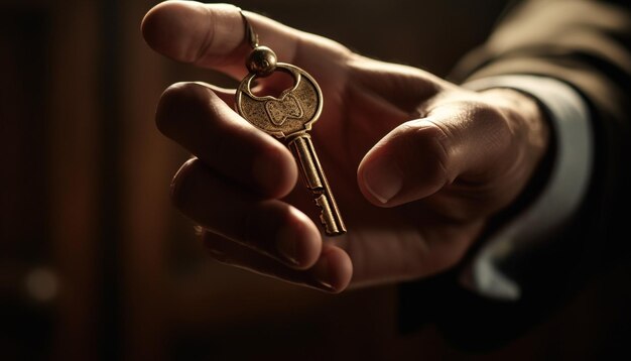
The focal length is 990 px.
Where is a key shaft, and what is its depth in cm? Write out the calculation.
Position in the image: (317, 184)
Endpoints: (297, 134), (338, 235)
Span in pixels = √((338 − 297)² + (235 − 134)²) = 109 px
Real span ≈ 3.6 cm
Depth = focal length × real span ÷ span in pixels = 990 × 3.6 ÷ 109 = 32.7 cm
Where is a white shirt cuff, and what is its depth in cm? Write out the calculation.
Position in the image: (552, 192)
Endpoints: (500, 298), (571, 87)
Span in pixels = √((571 − 500)² + (298 − 87)²) = 223 px
Real span ≈ 9.6 cm
Depth = focal length × real span ÷ span in pixels = 990 × 9.6 ÷ 223 = 42.6 cm
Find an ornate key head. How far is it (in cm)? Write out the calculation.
Position in the image: (283, 106)
Endpoints: (236, 107), (322, 101)
Span in pixels = √((322 − 236)² + (107 − 101)²) = 86 px
Real span ≈ 2.9 cm
Depth = focal length × real span ÷ span in pixels = 990 × 2.9 ÷ 86 = 33.4 cm
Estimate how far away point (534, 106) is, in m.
0.407
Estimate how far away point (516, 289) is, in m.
0.434
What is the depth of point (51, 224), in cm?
57.4
